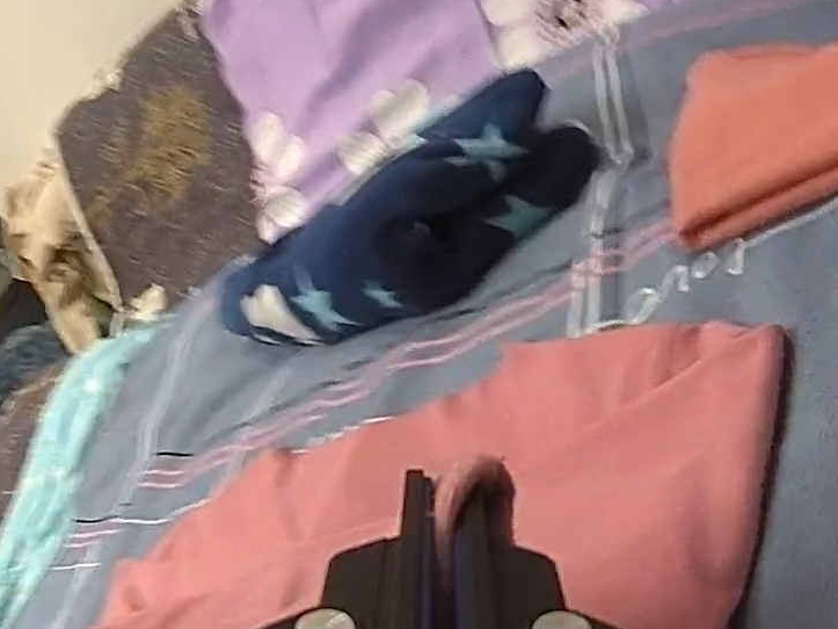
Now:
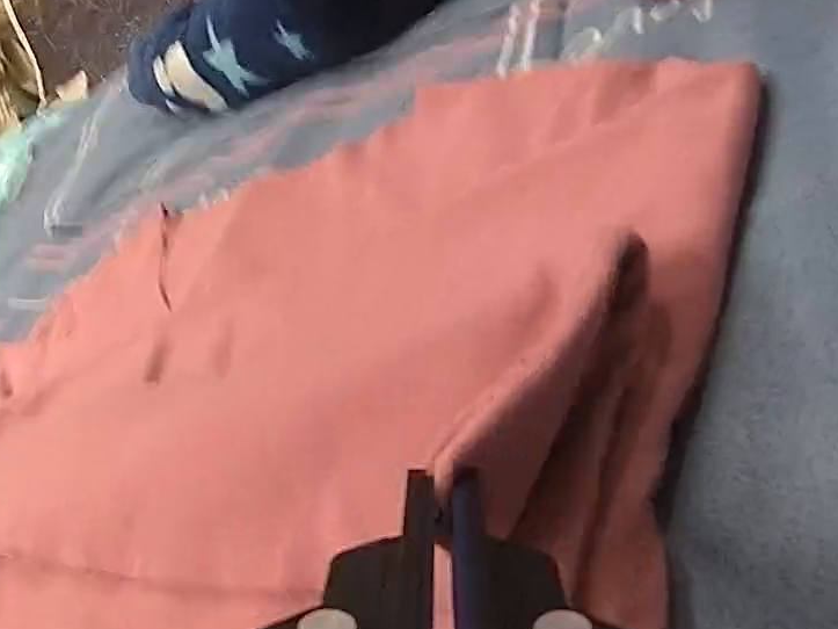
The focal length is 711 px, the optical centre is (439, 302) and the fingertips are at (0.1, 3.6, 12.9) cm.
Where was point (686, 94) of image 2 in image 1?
[728, 358]
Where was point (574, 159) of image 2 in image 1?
[642, 418]
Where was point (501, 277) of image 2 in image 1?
[592, 523]
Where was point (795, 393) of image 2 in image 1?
[815, 594]
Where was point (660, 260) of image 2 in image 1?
[714, 508]
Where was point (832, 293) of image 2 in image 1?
out of view
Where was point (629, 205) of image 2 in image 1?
[688, 459]
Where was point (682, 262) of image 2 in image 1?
[730, 509]
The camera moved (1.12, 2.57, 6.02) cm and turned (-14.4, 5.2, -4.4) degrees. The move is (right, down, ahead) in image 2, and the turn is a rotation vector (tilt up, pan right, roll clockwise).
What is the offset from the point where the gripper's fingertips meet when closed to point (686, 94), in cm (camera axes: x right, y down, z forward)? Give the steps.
In image 1: (728, 358)
Lens distortion: too large to triangulate
Depth ≈ 19.8 cm
Right of the camera ≈ 7.4 cm
Down from the camera ≈ -6.2 cm
Offset = (right, down, depth) - fingertips = (7.4, -6.2, 19.8) - (0.1, 3.6, 12.9) = (7.3, -9.8, 6.9) cm
If I closed now, would that point be between the fingertips? no
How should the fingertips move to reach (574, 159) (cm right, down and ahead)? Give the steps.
In image 1: (642, 418)
Lens distortion: too large to triangulate
Depth ≈ 21.2 cm
Right of the camera ≈ 4.1 cm
Down from the camera ≈ -4.4 cm
Offset = (right, down, depth) - fingertips = (4.1, -4.4, 21.2) - (0.1, 3.6, 12.9) = (4.0, -8.0, 8.3) cm
If I closed now, would that point be between the fingertips? no
